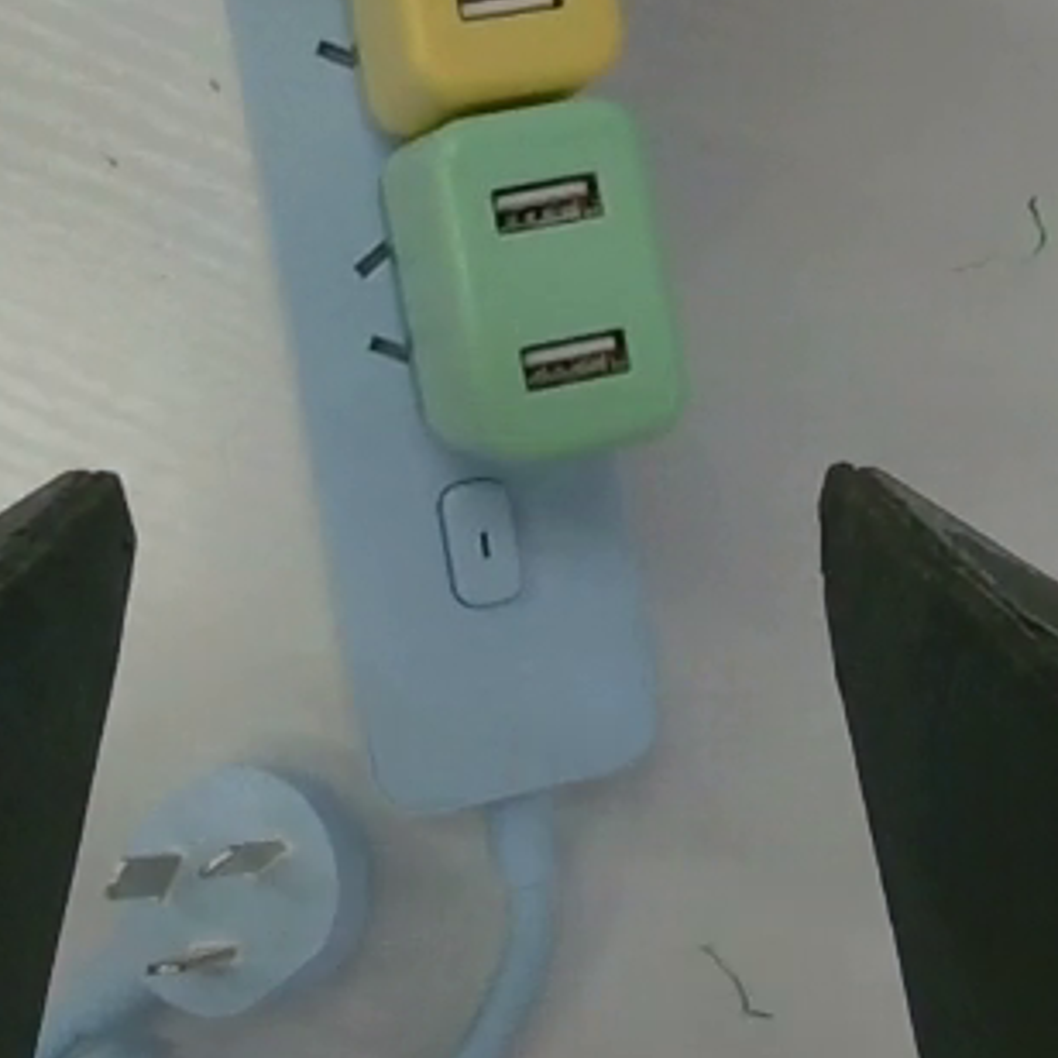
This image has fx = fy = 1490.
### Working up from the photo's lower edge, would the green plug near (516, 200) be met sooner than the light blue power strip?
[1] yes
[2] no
[2]

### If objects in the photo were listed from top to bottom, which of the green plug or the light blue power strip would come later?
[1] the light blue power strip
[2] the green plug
[1]

